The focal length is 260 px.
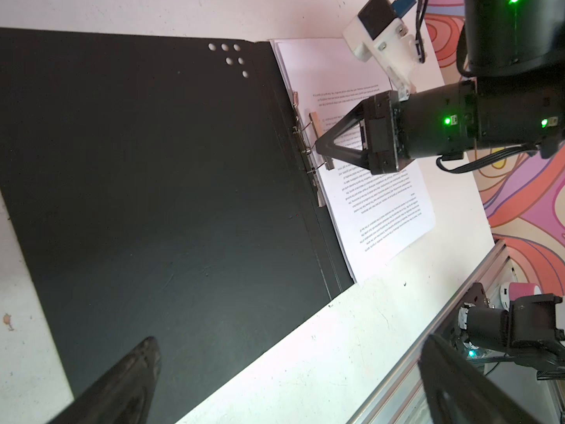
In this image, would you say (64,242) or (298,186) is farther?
(298,186)

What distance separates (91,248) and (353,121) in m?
0.26

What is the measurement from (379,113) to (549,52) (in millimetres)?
112

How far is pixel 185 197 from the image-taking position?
0.25 metres

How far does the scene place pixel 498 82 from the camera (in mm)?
197

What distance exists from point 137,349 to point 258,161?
229mm

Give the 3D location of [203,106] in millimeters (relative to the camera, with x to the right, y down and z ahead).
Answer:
(-81, -101, 269)

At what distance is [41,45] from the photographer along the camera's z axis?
0.20 meters

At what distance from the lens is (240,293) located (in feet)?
0.85

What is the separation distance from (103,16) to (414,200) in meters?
0.47

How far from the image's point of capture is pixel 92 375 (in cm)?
19.3

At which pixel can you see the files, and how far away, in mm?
[377, 201], 396 mm

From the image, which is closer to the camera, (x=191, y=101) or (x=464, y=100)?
(x=464, y=100)

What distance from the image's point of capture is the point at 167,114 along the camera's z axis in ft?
0.82

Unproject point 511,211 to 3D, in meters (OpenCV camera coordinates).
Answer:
(0.550, -0.001, 0.616)

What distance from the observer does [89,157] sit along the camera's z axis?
211 millimetres

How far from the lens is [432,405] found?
87mm

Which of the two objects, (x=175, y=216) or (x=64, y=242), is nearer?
(x=64, y=242)
